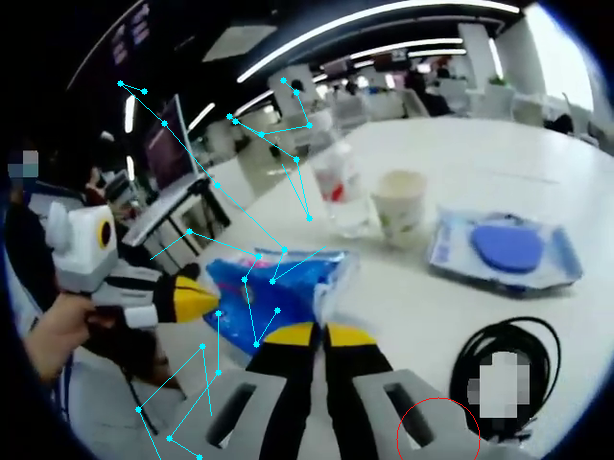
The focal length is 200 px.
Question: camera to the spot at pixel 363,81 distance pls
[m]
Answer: 3.44 meters

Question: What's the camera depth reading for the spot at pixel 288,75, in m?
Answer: 3.99 meters

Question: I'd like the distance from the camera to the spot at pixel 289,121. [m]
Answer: 2.59 meters

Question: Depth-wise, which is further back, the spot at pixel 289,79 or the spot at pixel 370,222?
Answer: the spot at pixel 289,79

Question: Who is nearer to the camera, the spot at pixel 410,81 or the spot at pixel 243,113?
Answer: the spot at pixel 410,81

